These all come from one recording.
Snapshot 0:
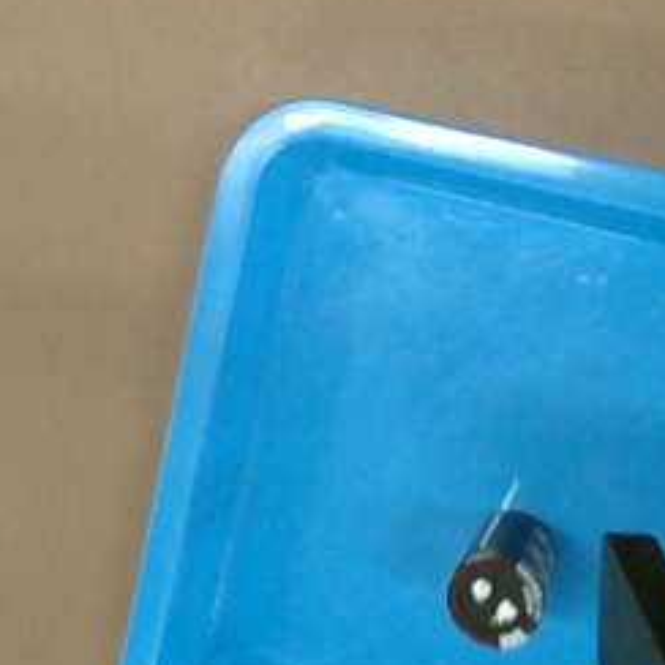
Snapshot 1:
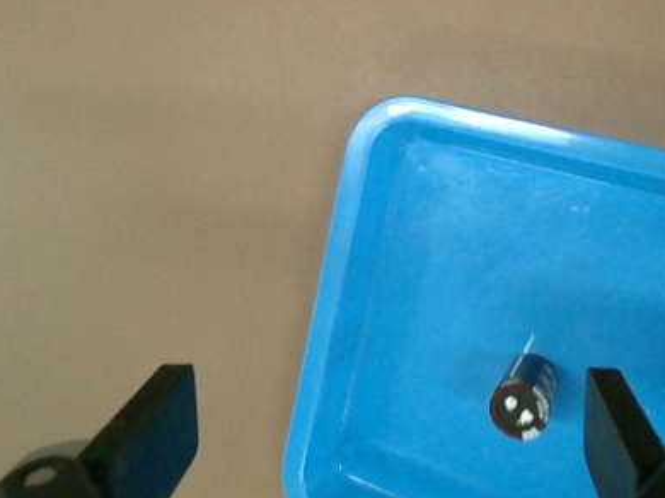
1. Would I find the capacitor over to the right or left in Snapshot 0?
right
